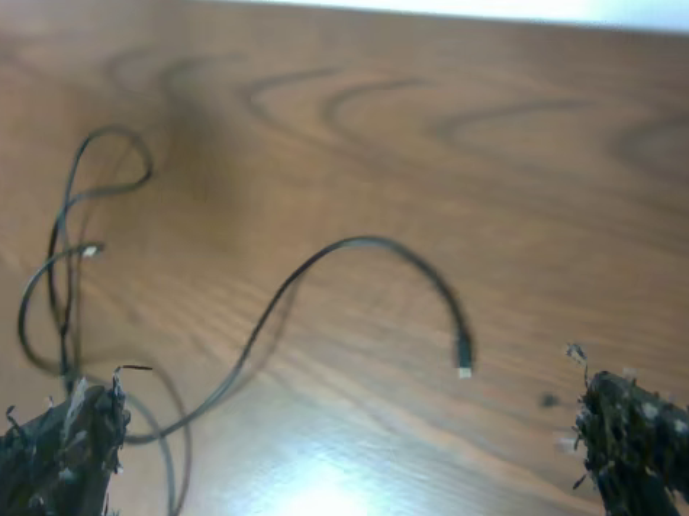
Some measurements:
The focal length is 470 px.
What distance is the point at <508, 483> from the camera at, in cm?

32.6 cm

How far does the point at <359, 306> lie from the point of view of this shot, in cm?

38.6 cm

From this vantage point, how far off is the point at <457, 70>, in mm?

396 mm

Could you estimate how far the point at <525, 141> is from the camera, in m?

0.367 m

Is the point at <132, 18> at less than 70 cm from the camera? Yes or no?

yes

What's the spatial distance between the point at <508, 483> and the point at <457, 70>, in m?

0.323 m

